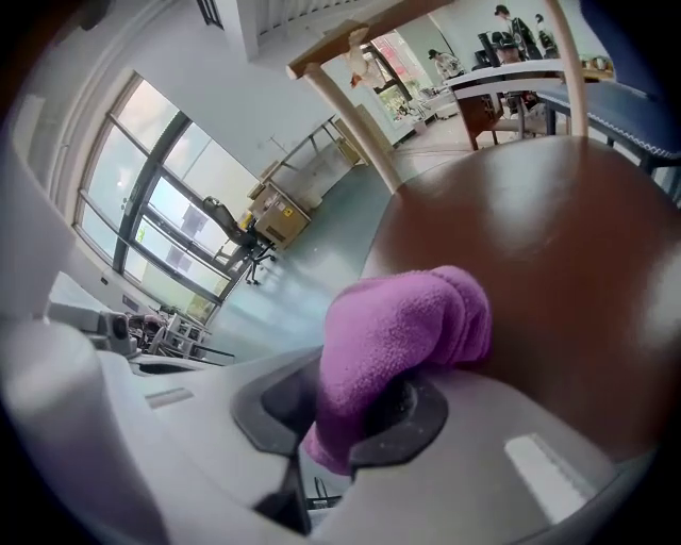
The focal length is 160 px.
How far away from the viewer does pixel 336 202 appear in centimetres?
172.1

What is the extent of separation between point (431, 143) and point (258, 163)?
237.4cm

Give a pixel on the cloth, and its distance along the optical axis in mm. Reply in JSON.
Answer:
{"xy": [404, 331], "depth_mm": 59}

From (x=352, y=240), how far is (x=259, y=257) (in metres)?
1.632

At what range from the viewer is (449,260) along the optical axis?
0.127 meters

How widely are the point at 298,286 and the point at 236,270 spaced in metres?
2.276

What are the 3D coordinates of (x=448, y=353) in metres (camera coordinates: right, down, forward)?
(0.056, 0.045, 0.072)

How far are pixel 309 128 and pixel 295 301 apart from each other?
7.798 feet

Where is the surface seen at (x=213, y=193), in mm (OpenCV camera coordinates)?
(-2102, -1247, 2013)

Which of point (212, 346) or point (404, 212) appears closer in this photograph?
point (404, 212)

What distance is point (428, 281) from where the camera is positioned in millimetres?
69

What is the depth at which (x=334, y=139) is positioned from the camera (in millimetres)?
1881

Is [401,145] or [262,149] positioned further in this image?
[401,145]

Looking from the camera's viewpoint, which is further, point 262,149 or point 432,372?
point 262,149

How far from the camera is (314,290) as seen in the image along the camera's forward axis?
1108 mm

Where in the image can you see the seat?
(553, 257)

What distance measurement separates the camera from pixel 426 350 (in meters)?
0.061

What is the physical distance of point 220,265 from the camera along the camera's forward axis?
261.2 cm

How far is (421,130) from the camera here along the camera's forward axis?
2.038 m
